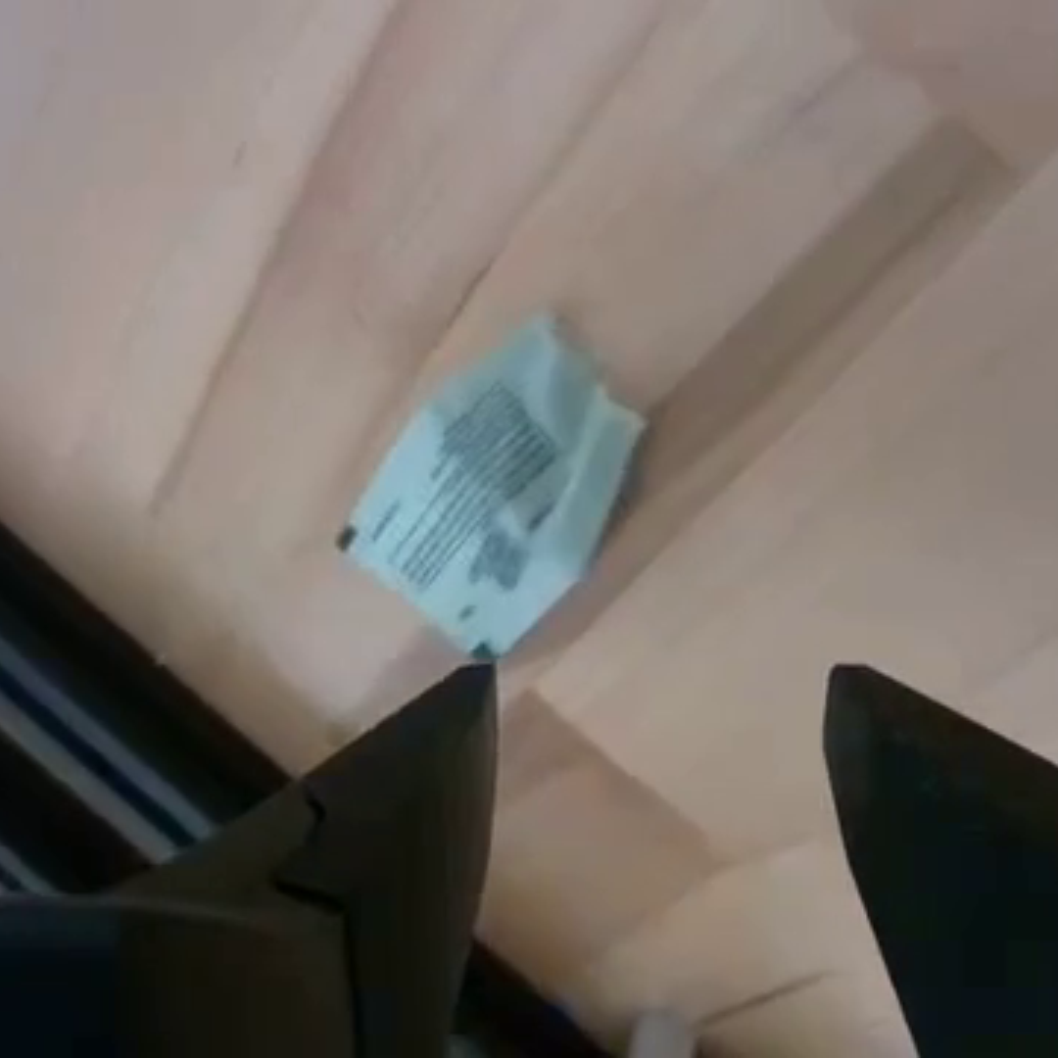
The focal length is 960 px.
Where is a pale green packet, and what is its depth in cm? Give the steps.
Position in the image: (483, 512)
Edges: (423, 408), (587, 572)
Apparent size = √((587 − 423)² + (572 − 408)²) = 232 px
Actual size ≈ 3.5 cm
Depth = focal length × actual size ÷ apparent size = 960 × 3.5 ÷ 232 = 14.5 cm
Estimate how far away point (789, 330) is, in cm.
12.9
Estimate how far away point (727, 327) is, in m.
0.132
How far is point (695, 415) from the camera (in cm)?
13.8
